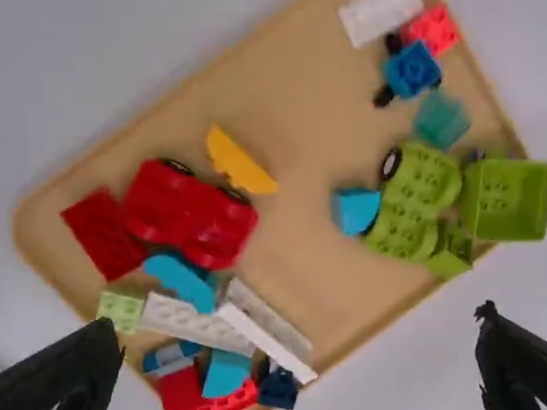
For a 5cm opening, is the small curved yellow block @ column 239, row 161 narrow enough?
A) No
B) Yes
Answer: B)
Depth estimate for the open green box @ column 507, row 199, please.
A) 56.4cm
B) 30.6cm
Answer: B)
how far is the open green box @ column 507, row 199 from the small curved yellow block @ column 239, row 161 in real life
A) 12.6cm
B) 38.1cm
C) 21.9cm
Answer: C)
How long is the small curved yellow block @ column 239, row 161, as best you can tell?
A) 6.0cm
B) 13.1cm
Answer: A)
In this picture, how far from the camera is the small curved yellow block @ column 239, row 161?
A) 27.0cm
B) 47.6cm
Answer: A)
